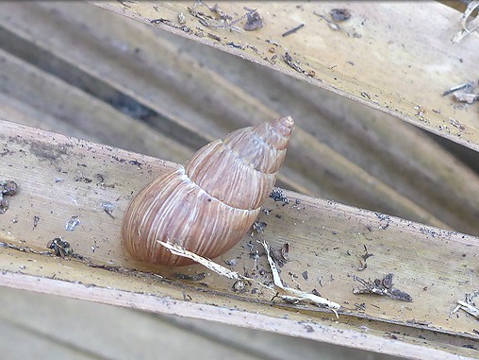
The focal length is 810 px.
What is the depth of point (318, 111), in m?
0.12
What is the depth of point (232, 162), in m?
0.09
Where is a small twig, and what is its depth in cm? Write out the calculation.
Pixel: (205, 262)
Opposite edges: (157, 241), (264, 285)
Span in pixels = √((264 − 157)² + (285 − 241)²) = 116 px
Physical span ≈ 1.3 cm
Distance from the camera = focal length × physical span ÷ span in pixels = 810 × 1.3 ÷ 116 = 9.1 cm
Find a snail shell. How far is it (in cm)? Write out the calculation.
Pixel: (207, 197)
Opposite edges: (130, 253), (292, 127)
Span in pixels = √((292 − 130)² + (253 − 127)²) = 205 px
Physical span ≈ 2.3 cm
Distance from the camera = focal length × physical span ÷ span in pixels = 810 × 2.3 ÷ 205 = 9.1 cm
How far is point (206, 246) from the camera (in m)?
0.09
